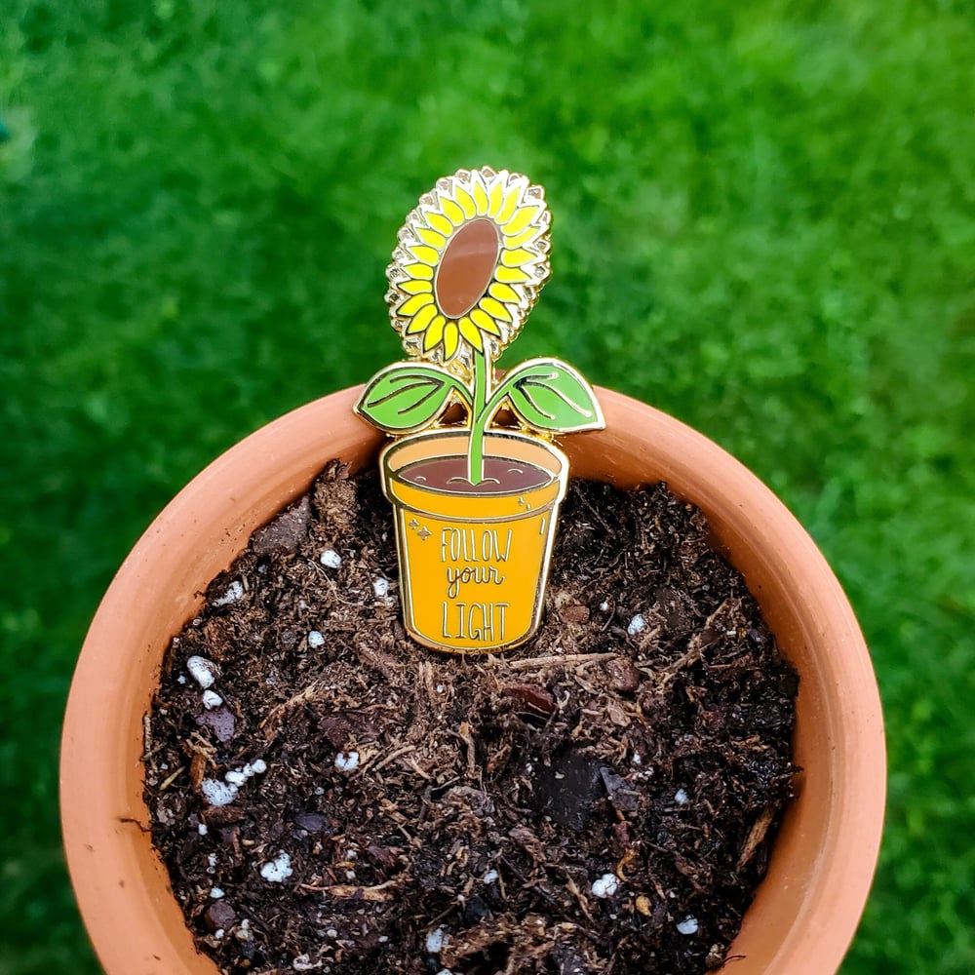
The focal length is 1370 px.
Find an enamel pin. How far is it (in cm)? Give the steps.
Pixel: (473, 459)
Edges: (473, 171), (473, 650)
Size in pixels = 650 − 171 = 479 px
Physical size ≈ 4.9 cm
Distance from the camera = focal length × physical size / size in pixels = 1370 × 4.9 / 479 = 14.0 cm
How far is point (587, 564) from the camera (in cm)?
15.3
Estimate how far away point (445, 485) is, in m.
0.14
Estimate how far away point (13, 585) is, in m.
0.19
